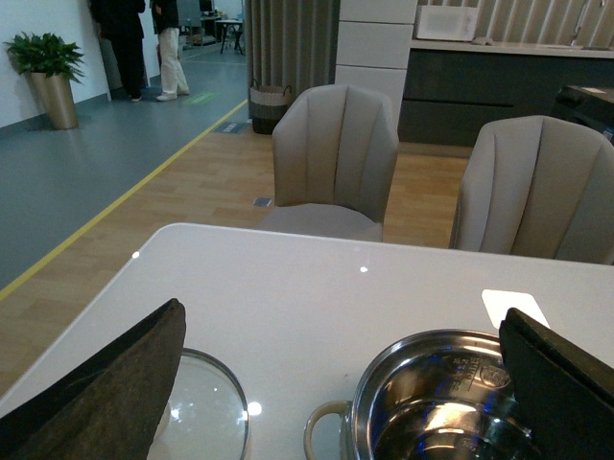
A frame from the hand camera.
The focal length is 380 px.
Judging by depth only, is point [278, 267] nearer to the viewer than the pot near [385, 375]? Yes or no?
No
What is the true 3D distance from the pot near [385, 375] to point [554, 170]? [cm]
100 cm
From the viewpoint of this shot, is point [398, 302] under 27 cm away? Yes or no?
No
How much distance separates the camera from point [194, 431]? [cm]
43 cm
I want to know how far point [554, 170] is from the camera. [cm]
106 cm
How much extra distance from the camera does point [337, 159] have compared with point [399, 289]? [cm]
78 cm
